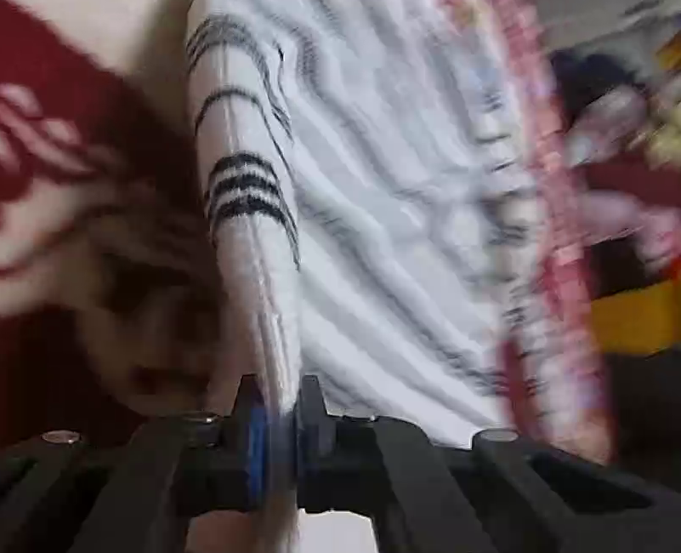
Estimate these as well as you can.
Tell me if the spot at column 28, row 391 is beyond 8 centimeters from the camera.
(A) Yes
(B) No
A
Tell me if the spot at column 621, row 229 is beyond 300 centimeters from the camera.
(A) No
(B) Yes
A
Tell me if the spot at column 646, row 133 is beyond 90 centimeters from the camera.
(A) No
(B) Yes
B
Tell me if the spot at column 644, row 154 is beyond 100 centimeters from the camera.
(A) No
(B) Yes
B
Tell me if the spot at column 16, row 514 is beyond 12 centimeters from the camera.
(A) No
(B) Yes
A
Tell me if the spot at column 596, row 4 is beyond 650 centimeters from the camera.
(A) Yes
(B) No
B
